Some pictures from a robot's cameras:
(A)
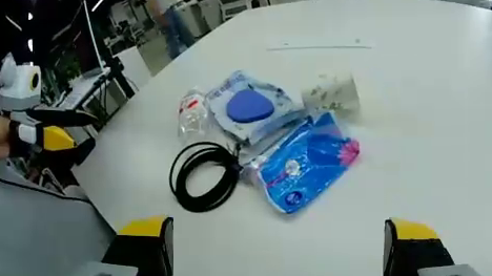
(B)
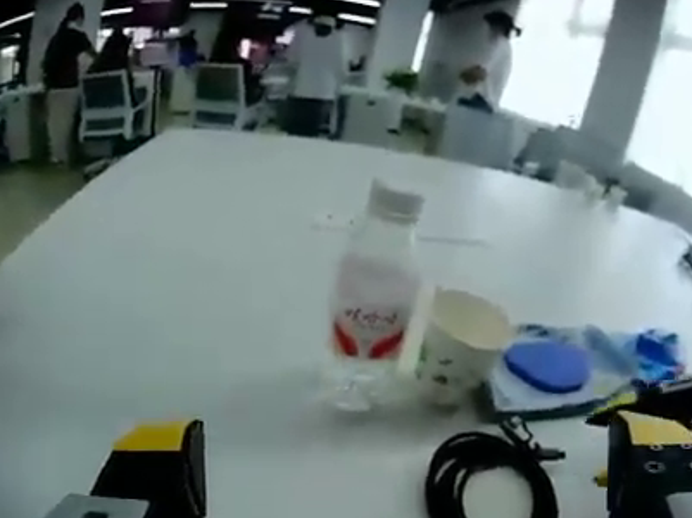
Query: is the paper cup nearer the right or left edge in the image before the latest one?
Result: right
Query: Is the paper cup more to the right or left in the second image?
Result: right
